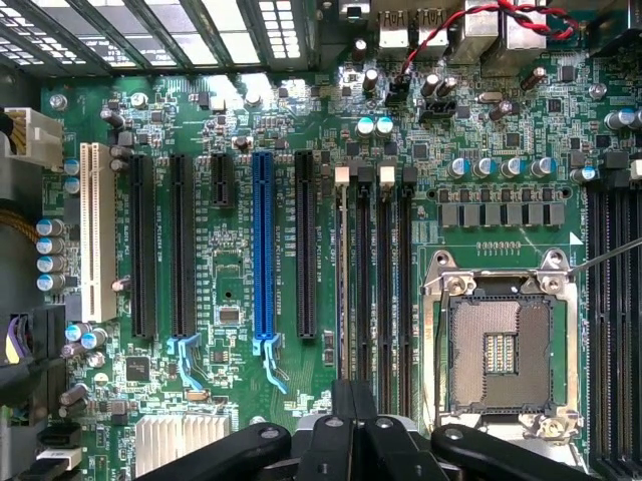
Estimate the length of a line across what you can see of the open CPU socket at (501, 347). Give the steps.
Actual span ≈ 7.6 cm
Endpoints: (424, 347), (576, 347)
Span in the image = 576 - 424 = 152 px
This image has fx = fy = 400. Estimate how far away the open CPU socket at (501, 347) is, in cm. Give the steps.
Depth = focal length · actual span / span in the image = 400 · 7.6 / 152 = 20.0 cm
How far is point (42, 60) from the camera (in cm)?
18.4
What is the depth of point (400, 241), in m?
0.20
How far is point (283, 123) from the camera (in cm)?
20.0
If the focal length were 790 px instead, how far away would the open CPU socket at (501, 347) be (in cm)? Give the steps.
Depth = focal length · actual span / span in the image = 790 · 7.6 / 152 = 39.5 cm
